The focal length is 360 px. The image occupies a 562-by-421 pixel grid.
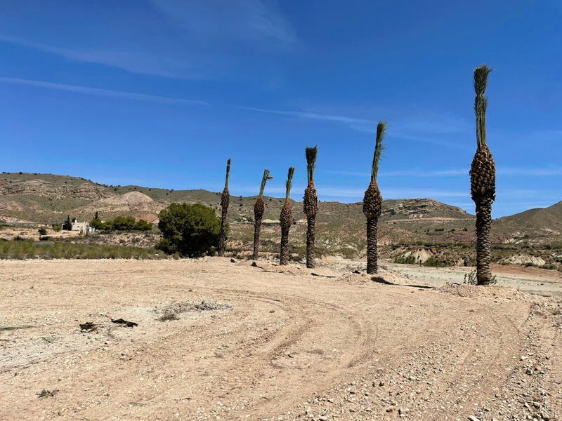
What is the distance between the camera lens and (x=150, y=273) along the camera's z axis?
20500 mm

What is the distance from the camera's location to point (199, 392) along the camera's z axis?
547 cm

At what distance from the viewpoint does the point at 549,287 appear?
24.0 m

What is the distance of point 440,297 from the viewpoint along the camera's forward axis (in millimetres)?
15094

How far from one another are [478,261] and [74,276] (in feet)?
64.7

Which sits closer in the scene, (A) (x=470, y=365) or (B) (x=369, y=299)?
(A) (x=470, y=365)

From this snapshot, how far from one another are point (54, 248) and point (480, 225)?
30099mm

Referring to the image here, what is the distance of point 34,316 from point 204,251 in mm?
28879

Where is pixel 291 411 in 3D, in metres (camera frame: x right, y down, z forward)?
(0.15, 2.74, 4.92)

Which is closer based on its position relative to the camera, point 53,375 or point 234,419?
point 234,419

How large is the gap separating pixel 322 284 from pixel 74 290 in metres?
11.4

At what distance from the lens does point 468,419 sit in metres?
4.75

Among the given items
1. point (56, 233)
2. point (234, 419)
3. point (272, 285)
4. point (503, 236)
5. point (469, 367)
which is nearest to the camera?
point (234, 419)

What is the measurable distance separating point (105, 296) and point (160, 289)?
8.71ft

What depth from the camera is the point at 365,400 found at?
5.30m

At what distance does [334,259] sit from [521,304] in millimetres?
36321

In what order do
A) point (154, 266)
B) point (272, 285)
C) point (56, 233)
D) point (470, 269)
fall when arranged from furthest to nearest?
point (56, 233), point (470, 269), point (154, 266), point (272, 285)

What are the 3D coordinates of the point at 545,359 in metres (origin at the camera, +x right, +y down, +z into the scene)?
(5.32, 3.00, 7.28)

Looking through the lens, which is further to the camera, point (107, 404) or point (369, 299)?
point (369, 299)

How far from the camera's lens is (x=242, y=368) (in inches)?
257

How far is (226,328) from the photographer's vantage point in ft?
30.0

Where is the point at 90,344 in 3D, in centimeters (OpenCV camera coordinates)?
(-398, 280, 759)

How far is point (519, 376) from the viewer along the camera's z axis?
6.38m
